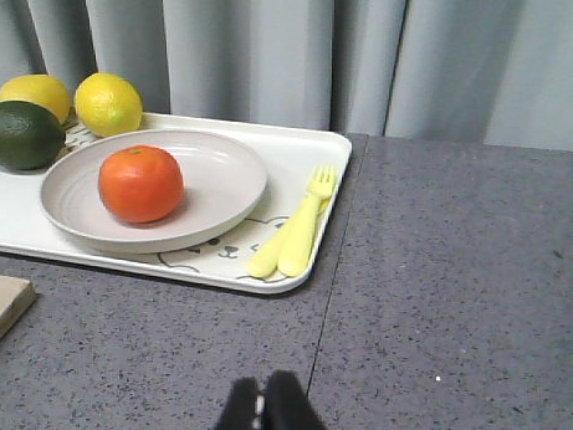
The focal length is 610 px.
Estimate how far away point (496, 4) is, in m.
0.593
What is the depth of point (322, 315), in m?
0.434
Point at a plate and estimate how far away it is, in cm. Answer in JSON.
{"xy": [224, 174], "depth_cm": 58.9}
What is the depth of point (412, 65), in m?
0.623
